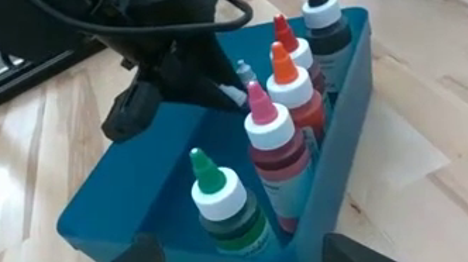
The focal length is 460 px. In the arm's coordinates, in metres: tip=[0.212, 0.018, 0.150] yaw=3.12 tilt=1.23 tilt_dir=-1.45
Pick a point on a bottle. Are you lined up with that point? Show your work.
Bottle: at (278, 152)
Where the gripper would land if it went straight down: below the image
Error right in the image ≈ 0.001 m
Error up in the image ≈ 0.142 m
Image right, in the arm's axes = (cos(yaw), sin(yaw)) = (cos(3.12), sin(3.12)) = (-1.000, 0.022)
Image up, in the arm's axes = (-sin(yaw), cos(yaw)) = (-0.022, -1.000)
Move = error right · image right + error up · image up = 0.001 · (-1.000, 0.022) + 0.142 · (-0.022, -1.000) = (-0.004, -0.142) m
New position = tip + move = (0.212, 0.018) + (-0.004, -0.142) = (0.208, -0.124) m
Length of the move = √((-0.004)² + (-0.142)²) = 0.142 m
Lined up (within 0.02 m)? 0.142 ≥ 0.02, so no
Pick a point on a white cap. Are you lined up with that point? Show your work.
White cap: at (219, 204)
Where the gripper would land if it went straight down: below the image
Error right in the image ≈ -0.033 m
Error up in the image ≈ 0.101 m
Image right, in the arm's axes = (cos(yaw), sin(yaw)) = (cos(3.12), sin(3.12)) = (-1.000, 0.022)
Image up, in the arm's axes = (-sin(yaw), cos(yaw)) = (-0.022, -1.000)
Move = error right · image right + error up · image up = -0.033 · (-1.000, 0.022) + 0.101 · (-0.022, -1.000) = (0.031, -0.102) m
New position = tip + move = (0.212, 0.018) + (0.031, -0.102) = (0.243, -0.084) m
Length of the move = √(0.031² + (-0.102)²) = 0.107 m
Lined up (within 0.02 m)? 0.107 ≥ 0.02, so no
